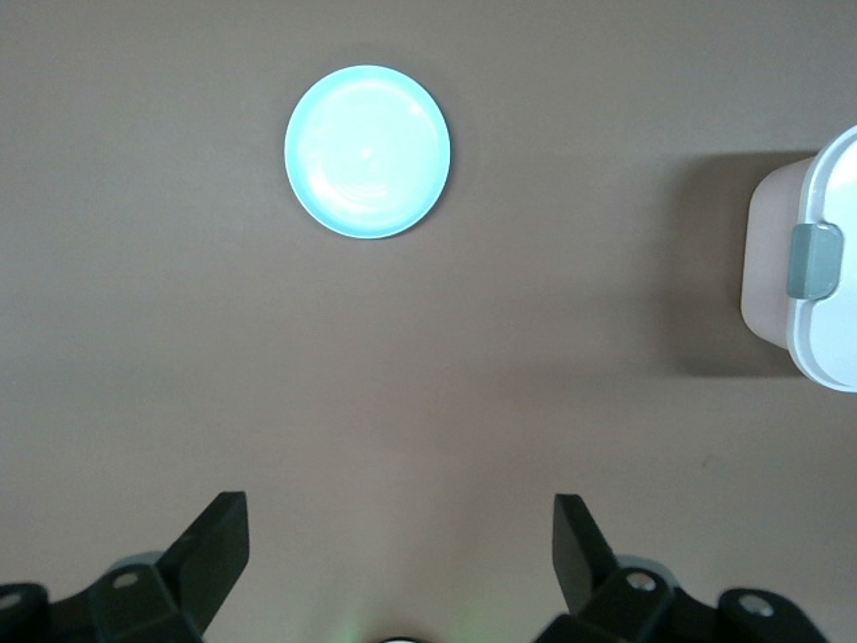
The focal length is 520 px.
The physical width of the light blue plate comes out to 18 cm.
The camera sees the light blue plate at a depth of 58 cm.
